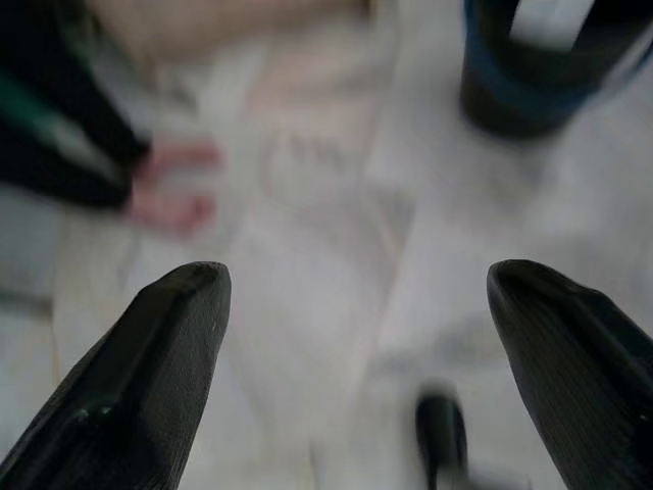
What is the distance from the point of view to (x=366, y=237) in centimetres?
79.2

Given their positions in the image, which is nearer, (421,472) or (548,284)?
(548,284)

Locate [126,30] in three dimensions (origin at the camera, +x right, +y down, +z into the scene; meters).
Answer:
(-0.425, -0.442, 0.874)

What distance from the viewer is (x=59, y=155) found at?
0.754 m

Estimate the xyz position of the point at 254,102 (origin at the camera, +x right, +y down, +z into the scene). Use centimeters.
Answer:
(-16.5, -31.0, 93.7)

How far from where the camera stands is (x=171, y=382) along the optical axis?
67 millimetres

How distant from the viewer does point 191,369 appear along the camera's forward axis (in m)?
0.076

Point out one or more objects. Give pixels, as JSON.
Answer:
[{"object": "bin", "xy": [551, 72]}]

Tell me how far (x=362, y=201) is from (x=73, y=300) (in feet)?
1.976

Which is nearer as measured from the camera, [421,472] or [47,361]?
[421,472]

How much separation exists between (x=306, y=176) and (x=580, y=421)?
806 millimetres

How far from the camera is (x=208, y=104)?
949 millimetres

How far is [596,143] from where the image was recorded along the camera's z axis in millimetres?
848

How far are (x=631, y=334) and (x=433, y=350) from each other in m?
0.655

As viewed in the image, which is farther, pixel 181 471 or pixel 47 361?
pixel 47 361

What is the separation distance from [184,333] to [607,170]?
0.970 m

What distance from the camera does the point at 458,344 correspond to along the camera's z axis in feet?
2.250

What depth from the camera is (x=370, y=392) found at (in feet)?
2.194
